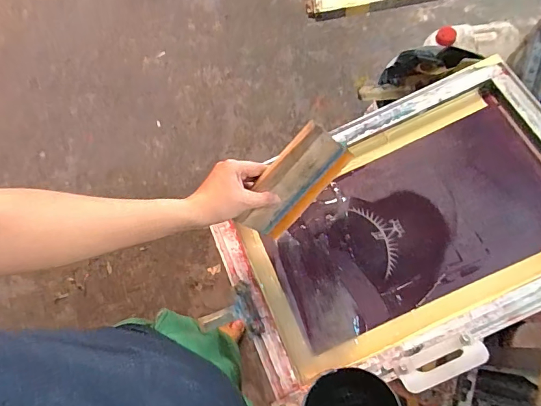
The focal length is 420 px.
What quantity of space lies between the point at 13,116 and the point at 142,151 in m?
0.581

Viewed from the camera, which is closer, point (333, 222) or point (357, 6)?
point (333, 222)

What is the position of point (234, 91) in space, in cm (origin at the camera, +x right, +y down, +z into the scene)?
(-13.8, -42.7, 160.1)

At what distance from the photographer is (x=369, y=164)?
0.722 meters

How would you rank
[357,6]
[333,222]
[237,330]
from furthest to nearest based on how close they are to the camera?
[237,330] > [357,6] > [333,222]

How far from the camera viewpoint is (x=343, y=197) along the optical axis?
71.5 cm

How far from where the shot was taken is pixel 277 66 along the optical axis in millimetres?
1664

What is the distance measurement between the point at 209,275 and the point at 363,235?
31.22 inches

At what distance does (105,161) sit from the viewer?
1.469 metres

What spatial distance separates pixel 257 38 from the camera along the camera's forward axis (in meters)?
1.829

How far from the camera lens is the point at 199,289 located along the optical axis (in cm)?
136.4

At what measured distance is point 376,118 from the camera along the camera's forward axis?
719 millimetres

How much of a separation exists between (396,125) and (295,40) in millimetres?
1189

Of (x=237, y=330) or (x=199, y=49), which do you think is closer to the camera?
(x=237, y=330)

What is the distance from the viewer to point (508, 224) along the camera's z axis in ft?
2.135

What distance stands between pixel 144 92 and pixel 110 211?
1311 mm

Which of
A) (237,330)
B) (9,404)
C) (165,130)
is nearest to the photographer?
(9,404)

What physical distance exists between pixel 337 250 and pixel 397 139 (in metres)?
0.226

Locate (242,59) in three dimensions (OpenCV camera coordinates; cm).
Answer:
(-10.4, -53.9, 157.3)

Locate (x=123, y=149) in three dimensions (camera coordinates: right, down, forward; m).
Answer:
(-0.519, -0.187, 1.475)

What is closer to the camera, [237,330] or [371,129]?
[371,129]

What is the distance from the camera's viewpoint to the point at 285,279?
68.8 cm

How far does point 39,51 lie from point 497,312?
6.142ft
